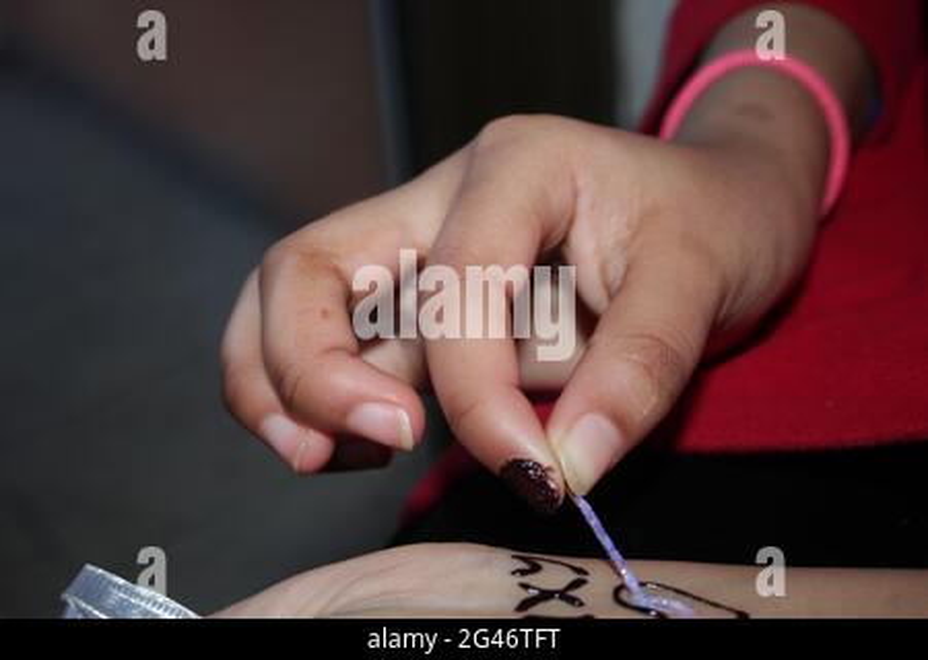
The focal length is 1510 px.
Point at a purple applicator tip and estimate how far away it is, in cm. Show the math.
Location: (625, 568)
Opposite edges: (572, 496), (677, 617)
Apparent span = √((677 - 572)² + (617 - 496)²) = 160 px
Physical span ≈ 3.3 cm
Distance = focal length × physical span / apparent span = 1510 × 3.3 / 160 = 31.1 cm
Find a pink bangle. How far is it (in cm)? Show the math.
Location: (794, 73)
Opposite edges: (696, 75), (850, 141)
Apparent span = √((850 - 696)² + (141 - 75)²) = 168 px
Physical span ≈ 4.8 cm
Distance = focal length × physical span / apparent span = 1510 × 4.8 / 168 = 43.1 cm
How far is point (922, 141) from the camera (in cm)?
44.8
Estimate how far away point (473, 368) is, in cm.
31.9
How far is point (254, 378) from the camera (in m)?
0.381
